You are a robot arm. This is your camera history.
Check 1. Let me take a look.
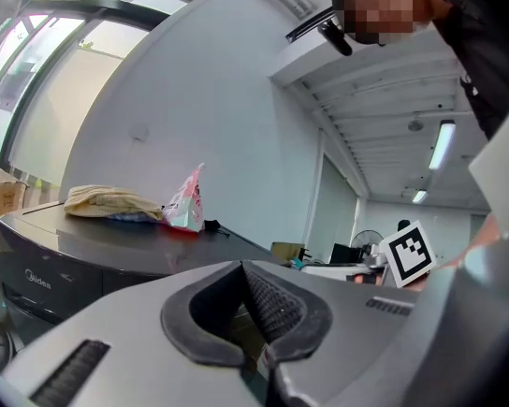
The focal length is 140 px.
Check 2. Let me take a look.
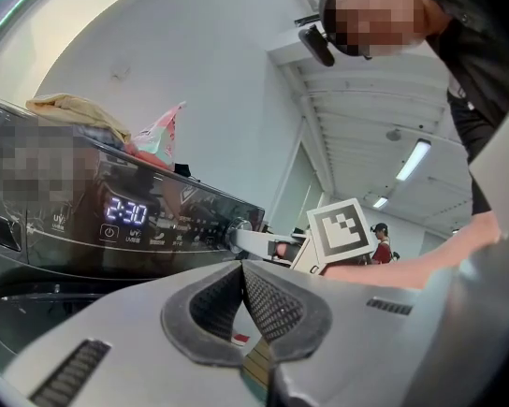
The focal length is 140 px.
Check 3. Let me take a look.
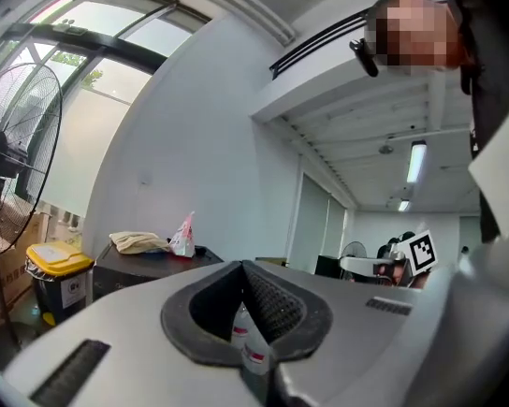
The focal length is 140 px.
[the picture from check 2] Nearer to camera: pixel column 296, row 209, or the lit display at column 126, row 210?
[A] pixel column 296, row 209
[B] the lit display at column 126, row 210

B

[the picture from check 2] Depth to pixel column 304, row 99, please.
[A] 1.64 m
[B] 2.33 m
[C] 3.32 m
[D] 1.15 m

A

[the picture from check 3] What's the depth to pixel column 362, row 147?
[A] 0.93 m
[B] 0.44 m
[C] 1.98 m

C

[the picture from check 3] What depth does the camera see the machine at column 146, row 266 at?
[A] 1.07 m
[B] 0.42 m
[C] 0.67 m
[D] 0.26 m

B

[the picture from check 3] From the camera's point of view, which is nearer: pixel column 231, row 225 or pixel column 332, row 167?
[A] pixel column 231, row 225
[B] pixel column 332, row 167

A

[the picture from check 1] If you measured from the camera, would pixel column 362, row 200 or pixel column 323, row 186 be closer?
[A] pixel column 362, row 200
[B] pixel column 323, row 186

B

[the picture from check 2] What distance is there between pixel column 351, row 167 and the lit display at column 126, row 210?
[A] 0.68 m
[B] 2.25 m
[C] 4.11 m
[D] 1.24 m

C

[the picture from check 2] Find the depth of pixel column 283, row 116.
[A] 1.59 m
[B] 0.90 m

A

